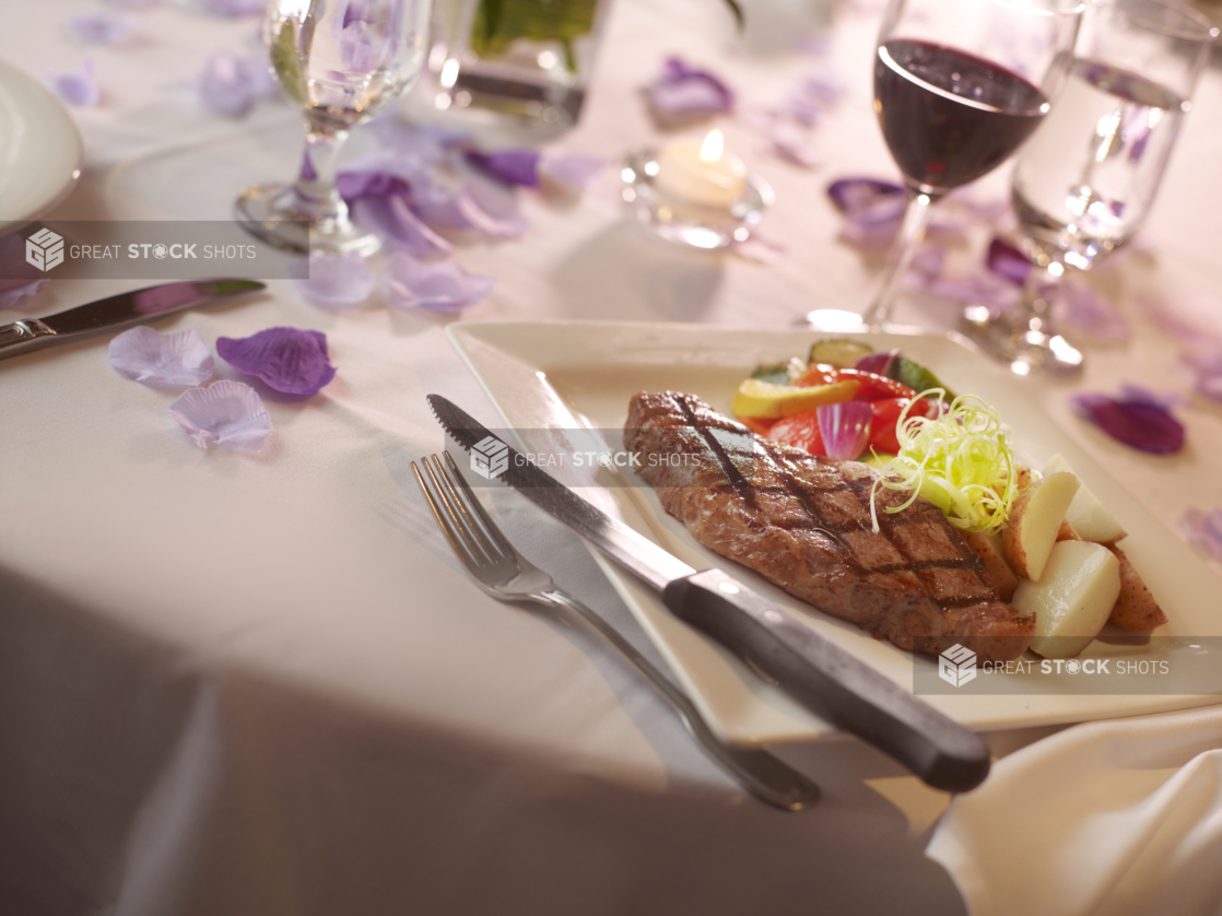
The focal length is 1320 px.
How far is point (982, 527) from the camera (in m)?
0.46
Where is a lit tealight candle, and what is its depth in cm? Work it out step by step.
Position in the image: (701, 171)
Opposite edges: (658, 164), (745, 179)
Span in pixels = sqrt((745 - 658)^2 + (179 - 164)^2) = 88 px
True span: about 4.6 cm
Depth = focal length * true span / span in pixels = 1320 * 4.6 / 88 = 69.0 cm
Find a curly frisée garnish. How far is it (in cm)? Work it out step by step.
Position in the image: (953, 465)
Opposite edges: (896, 438), (1015, 492)
Span in pixels = sqrt((1015 - 896)^2 + (492 - 438)^2) = 131 px
True span: about 4.6 cm
Depth = focal length * true span / span in pixels = 1320 * 4.6 / 131 = 46.4 cm
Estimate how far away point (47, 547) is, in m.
0.38
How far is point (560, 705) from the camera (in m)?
0.38
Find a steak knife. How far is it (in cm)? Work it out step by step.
Position in the image: (751, 629)
Opposite edges: (433, 409), (980, 781)
Span in pixels = sqrt((980 - 433)^2 + (781 - 409)^2) = 662 px
True span: about 19.0 cm
Depth = focal length * true span / span in pixels = 1320 * 19.0 / 662 = 37.9 cm
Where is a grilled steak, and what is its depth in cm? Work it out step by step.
Position in the image: (819, 531)
Opposite edges: (629, 422), (1024, 645)
Span in pixels = sqrt((1024 - 629)^2 + (645 - 422)^2) = 454 px
True span: about 15.1 cm
Depth = focal length * true span / span in pixels = 1320 * 15.1 / 454 = 43.9 cm
